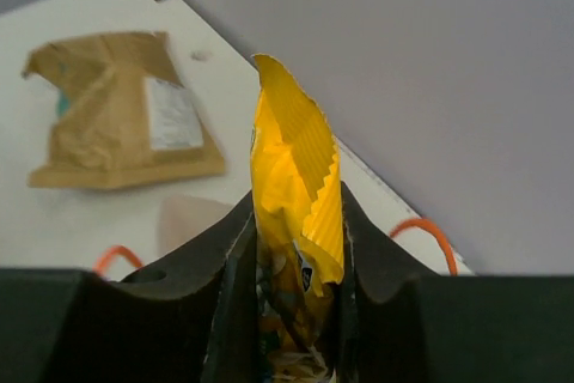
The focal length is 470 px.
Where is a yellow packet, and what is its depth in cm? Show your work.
Pixel: (293, 156)
Opposite edges: (258, 237), (342, 236)
Apparent size = sqrt((342 - 258)^2 + (237 - 236)^2) = 84 px
Real size ≈ 1.9 cm
Distance = focal length * real size / apparent size = 470 * 1.9 / 84 = 10.6 cm
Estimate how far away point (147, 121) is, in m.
0.552
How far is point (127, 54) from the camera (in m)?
0.568
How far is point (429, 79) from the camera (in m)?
0.470
